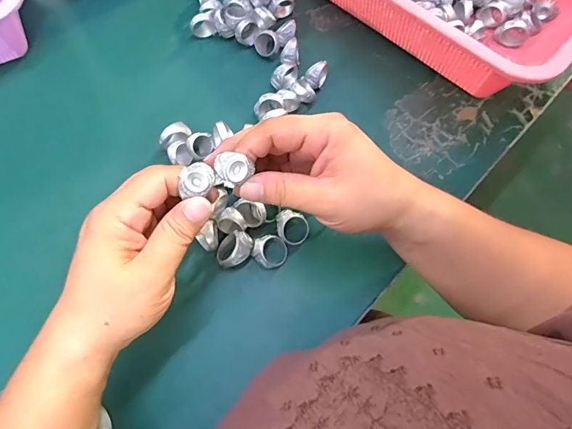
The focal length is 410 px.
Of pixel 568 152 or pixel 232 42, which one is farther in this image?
pixel 568 152

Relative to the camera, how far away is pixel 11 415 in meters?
0.213

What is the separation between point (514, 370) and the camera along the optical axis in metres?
0.210

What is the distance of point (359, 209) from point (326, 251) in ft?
0.354

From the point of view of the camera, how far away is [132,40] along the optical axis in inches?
15.77

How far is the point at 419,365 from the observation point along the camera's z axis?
0.756 ft

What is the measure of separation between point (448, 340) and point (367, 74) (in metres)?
0.266

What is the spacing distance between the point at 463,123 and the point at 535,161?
1017 mm

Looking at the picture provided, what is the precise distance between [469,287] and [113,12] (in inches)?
16.90

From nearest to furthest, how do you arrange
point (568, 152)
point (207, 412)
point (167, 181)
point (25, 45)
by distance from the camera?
point (167, 181)
point (207, 412)
point (25, 45)
point (568, 152)

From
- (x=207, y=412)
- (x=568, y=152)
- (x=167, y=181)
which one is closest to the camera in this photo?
(x=167, y=181)

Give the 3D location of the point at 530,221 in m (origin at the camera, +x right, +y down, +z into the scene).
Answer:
(0.715, 0.009, 1.252)

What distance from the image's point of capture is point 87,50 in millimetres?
396

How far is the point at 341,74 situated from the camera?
1.316ft

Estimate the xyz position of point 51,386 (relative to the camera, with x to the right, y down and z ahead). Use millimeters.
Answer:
(-117, 83, 213)

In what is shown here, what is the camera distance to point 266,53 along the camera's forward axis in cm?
40.0

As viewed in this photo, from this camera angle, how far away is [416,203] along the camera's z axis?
0.255 meters

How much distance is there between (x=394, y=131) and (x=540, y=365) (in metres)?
0.232

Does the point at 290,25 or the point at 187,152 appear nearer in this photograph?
the point at 187,152

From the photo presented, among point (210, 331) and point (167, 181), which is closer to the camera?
point (167, 181)

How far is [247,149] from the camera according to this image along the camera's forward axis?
24.5 centimetres

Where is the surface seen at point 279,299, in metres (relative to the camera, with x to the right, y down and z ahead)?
(-0.006, 0.065, 0.342)
